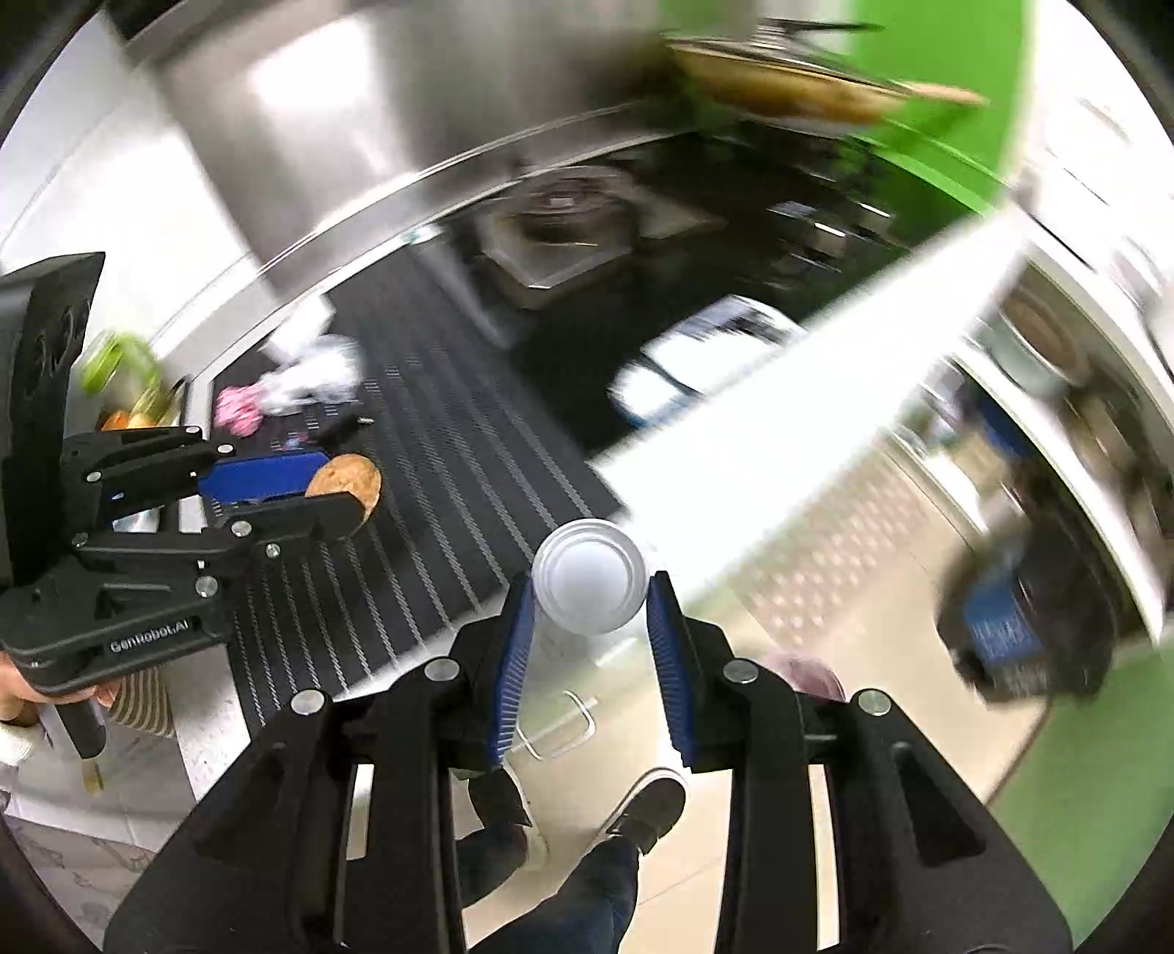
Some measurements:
Tell me if the white cap at <588, 571> is wider than 1.5 centimeters. (Y/N)
Y.

what depth is the white cap at <588, 571> at
[cm]
12.5 centimeters.

